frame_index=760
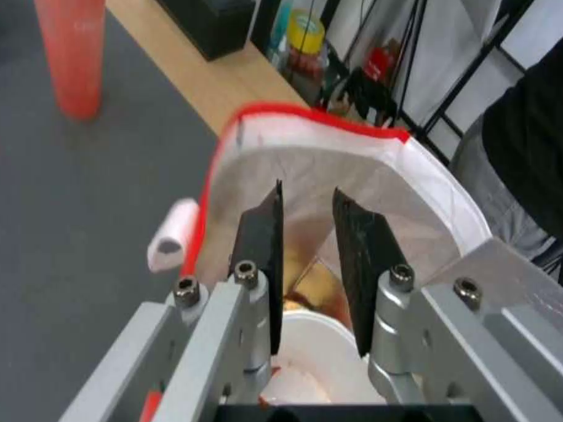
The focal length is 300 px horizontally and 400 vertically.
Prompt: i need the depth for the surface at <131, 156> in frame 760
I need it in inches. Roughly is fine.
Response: 19 inches

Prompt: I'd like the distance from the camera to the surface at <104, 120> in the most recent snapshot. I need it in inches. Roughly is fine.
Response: 19 inches

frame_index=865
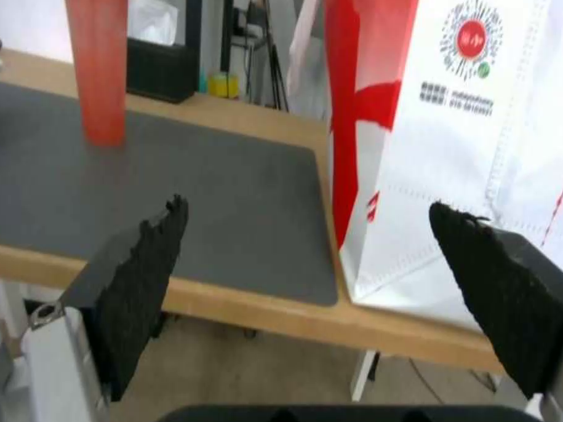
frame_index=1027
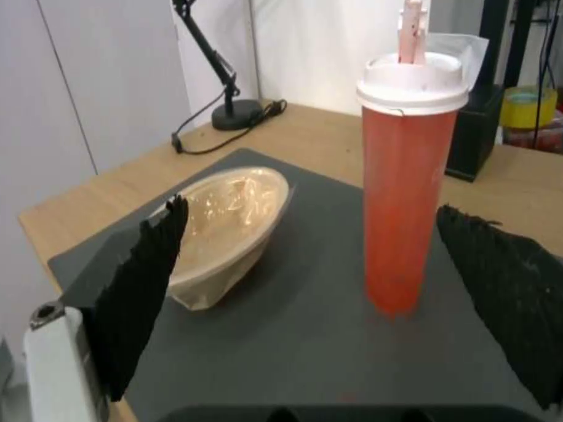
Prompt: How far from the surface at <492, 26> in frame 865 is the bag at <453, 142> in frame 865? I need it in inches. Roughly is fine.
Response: 3 inches

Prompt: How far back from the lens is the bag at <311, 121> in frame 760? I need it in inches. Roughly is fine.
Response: 9 inches

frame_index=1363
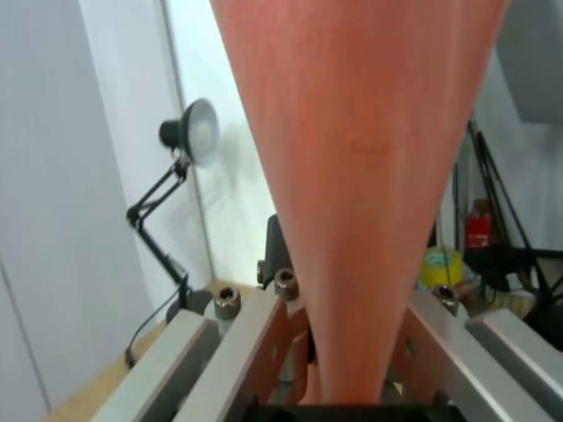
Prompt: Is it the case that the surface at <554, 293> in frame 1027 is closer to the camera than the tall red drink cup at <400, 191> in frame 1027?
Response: yes

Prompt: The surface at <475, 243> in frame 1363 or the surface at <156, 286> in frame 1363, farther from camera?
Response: the surface at <475, 243> in frame 1363

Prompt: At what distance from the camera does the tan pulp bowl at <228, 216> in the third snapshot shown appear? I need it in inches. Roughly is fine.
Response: 17 inches

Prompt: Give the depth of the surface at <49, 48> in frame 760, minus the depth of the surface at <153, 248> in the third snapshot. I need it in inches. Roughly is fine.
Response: 12 inches

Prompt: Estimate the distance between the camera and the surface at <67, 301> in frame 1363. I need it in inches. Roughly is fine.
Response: 41 inches

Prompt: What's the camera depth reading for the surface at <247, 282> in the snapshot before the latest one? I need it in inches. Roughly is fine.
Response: 15 inches

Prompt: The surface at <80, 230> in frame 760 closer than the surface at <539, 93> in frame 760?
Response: yes

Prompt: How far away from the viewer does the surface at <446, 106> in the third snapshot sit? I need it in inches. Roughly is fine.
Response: 8 inches

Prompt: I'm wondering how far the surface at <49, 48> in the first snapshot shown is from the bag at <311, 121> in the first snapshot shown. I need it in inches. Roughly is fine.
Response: 15 inches

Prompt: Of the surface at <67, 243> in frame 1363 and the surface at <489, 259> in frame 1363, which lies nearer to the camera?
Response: the surface at <67, 243> in frame 1363

